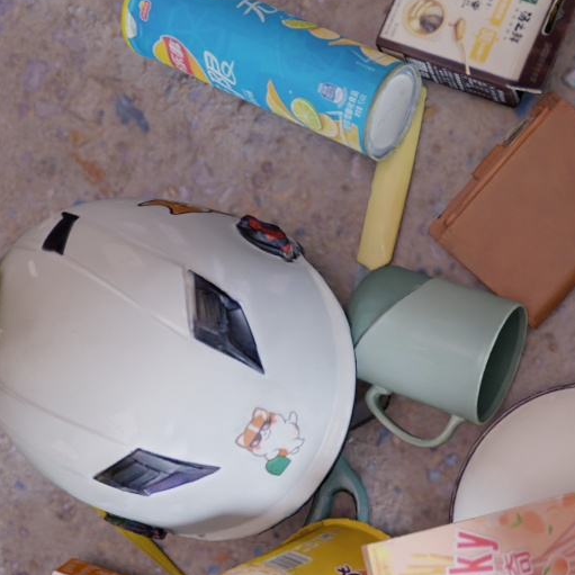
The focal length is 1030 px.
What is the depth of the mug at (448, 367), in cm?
69.2
